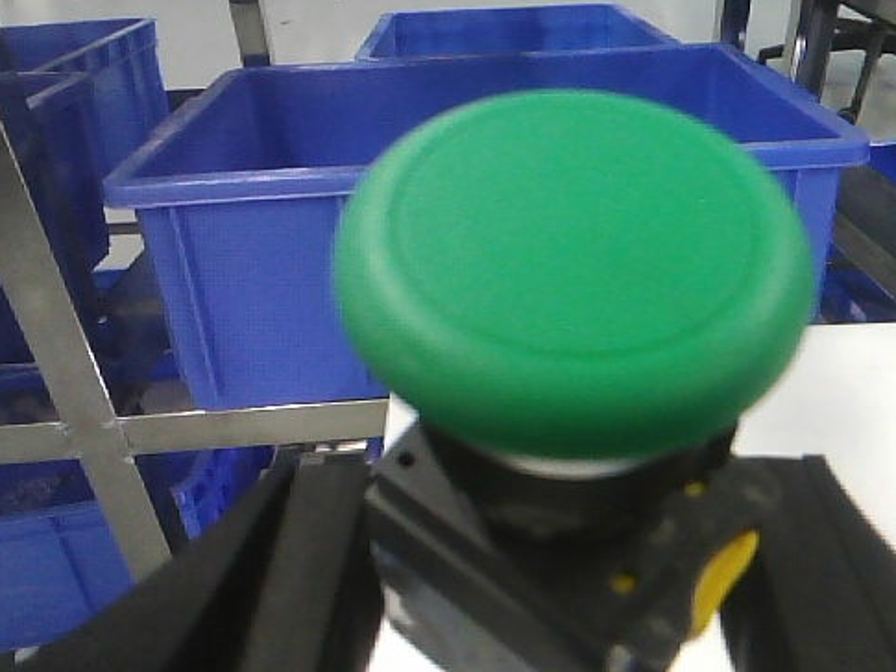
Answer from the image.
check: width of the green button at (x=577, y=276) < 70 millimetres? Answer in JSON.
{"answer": true}
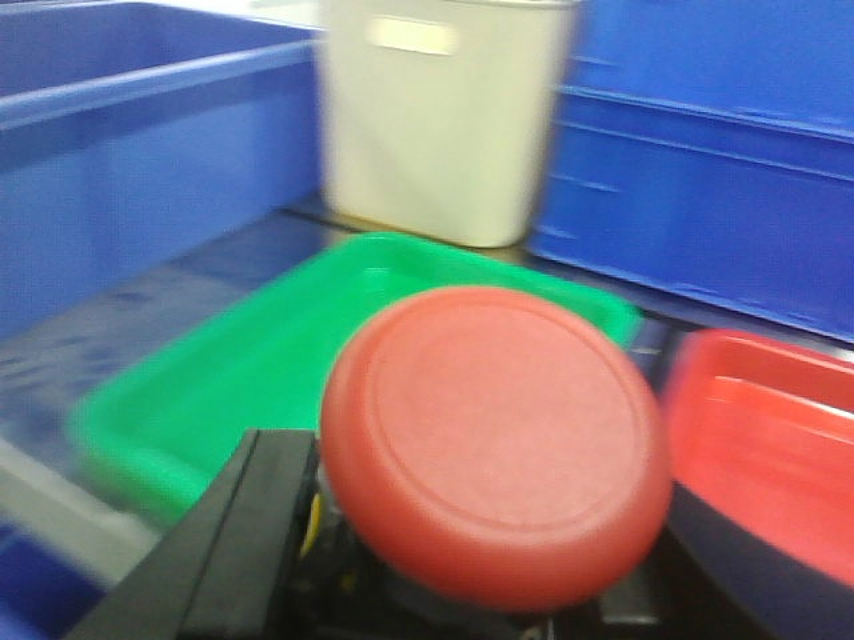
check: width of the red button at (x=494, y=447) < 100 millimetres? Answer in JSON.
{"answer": true}
